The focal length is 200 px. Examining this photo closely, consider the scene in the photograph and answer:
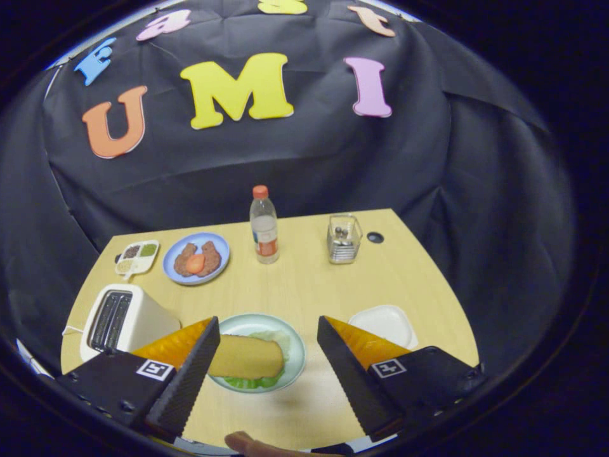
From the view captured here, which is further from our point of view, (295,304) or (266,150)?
(266,150)

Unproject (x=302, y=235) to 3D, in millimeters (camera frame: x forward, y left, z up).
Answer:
(636, 6, -24)

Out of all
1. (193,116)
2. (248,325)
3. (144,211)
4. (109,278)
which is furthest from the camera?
(144,211)

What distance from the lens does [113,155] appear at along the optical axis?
0.457 metres

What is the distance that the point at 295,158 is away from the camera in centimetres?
70.2

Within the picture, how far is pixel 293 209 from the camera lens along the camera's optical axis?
830mm

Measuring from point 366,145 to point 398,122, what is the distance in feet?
0.650

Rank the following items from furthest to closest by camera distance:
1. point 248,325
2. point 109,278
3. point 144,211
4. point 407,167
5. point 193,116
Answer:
point 407,167 → point 144,211 → point 193,116 → point 109,278 → point 248,325

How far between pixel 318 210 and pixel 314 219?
16.0 centimetres

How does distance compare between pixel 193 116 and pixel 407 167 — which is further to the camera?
pixel 407 167

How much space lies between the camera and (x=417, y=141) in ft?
2.314

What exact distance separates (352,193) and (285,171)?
1.006ft

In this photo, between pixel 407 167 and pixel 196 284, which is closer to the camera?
pixel 196 284

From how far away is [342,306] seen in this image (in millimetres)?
420

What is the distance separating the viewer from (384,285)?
18.34 inches

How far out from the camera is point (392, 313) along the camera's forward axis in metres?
0.384

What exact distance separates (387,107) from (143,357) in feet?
3.016

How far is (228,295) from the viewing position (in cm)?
44.0

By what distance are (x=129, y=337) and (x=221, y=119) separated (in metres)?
0.726

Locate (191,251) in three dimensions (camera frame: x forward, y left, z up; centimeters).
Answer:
(53.0, 32.9, -7.6)

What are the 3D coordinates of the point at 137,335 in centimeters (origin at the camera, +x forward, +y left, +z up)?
(18.9, 24.7, -19.3)

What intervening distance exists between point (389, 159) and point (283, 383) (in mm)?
903

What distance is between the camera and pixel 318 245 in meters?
0.598
